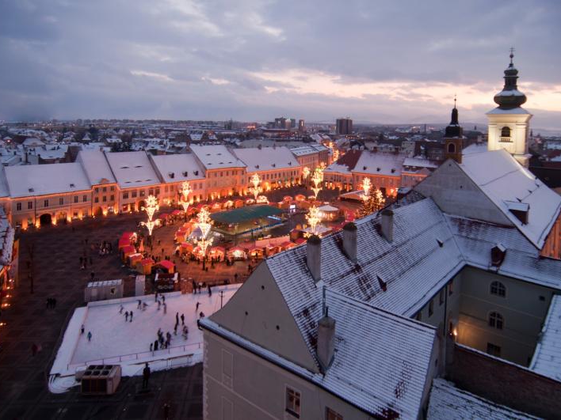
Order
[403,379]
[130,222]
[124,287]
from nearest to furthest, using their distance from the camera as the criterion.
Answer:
[403,379] → [124,287] → [130,222]

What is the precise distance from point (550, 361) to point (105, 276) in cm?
3734

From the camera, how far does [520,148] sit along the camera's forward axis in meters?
47.8

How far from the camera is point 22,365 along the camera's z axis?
25.9 meters

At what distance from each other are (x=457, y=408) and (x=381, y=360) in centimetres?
285

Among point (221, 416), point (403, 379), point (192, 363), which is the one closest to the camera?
point (403, 379)

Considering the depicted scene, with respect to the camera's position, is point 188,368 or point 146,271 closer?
point 188,368

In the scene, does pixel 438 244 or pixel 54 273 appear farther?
pixel 54 273

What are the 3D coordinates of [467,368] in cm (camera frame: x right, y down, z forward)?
(730, 623, 1630)

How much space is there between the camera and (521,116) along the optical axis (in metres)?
46.8

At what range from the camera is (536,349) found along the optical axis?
1854 cm

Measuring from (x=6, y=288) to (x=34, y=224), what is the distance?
26.5m

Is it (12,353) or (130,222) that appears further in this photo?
(130,222)

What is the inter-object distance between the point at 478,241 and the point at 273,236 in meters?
31.2

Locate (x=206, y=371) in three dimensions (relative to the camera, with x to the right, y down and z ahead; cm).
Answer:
(-346, 754, 1946)

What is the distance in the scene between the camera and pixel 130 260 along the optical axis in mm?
44466

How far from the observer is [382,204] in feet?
184

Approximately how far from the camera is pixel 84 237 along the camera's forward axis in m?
54.1

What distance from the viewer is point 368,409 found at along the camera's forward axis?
1362cm

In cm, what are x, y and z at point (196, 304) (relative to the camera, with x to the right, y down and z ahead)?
(-690, 779, 3445)

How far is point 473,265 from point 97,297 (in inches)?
1168

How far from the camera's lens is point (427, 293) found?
22812mm

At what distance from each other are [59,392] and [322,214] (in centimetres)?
4578
